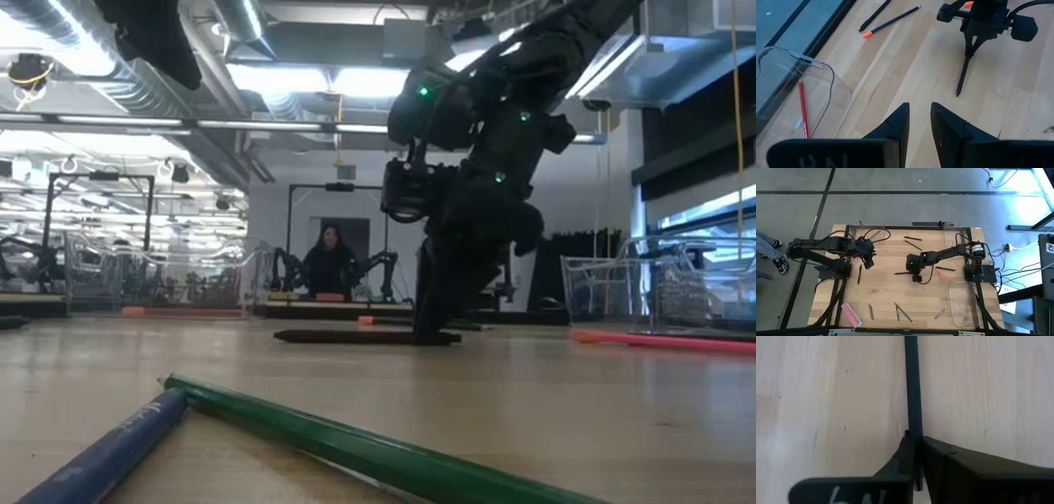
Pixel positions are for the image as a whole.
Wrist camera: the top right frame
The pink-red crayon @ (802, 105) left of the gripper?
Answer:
Yes
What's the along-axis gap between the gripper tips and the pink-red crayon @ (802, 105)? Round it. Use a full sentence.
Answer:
The forward distance from the fingertips along the gripper's pointing direction to the pink-red crayon @ (802, 105) is 22cm.
